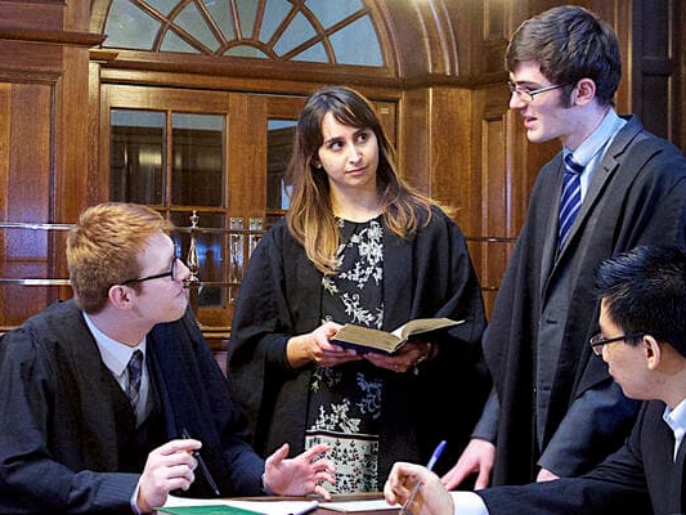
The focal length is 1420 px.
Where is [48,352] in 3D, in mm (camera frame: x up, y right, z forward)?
(-150, -466, 2226)

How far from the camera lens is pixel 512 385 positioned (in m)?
2.42

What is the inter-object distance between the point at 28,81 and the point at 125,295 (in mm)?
4061

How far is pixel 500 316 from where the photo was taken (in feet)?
8.37

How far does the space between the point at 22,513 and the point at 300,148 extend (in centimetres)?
114

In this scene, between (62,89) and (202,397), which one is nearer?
(202,397)

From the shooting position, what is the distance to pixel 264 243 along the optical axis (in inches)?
116

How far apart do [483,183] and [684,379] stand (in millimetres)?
5122

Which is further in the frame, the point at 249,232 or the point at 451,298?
the point at 249,232

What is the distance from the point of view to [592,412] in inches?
85.8

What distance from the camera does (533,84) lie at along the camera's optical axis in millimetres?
2364

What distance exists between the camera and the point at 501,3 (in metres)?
6.91

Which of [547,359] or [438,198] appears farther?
[438,198]

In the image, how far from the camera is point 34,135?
614 centimetres

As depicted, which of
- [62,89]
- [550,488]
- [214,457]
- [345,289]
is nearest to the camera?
[550,488]

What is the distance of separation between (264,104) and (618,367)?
16.9 ft

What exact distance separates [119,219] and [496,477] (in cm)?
77

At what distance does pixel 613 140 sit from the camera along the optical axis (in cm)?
236

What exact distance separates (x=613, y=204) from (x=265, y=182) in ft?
15.7

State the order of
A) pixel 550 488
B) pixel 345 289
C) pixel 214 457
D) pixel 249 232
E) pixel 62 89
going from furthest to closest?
pixel 62 89, pixel 249 232, pixel 345 289, pixel 214 457, pixel 550 488

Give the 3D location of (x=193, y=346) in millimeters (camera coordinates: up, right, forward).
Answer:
(-159, -265, 2513)

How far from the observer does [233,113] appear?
272 inches

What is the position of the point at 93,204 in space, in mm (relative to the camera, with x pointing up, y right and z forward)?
(242, -1130, 6389)
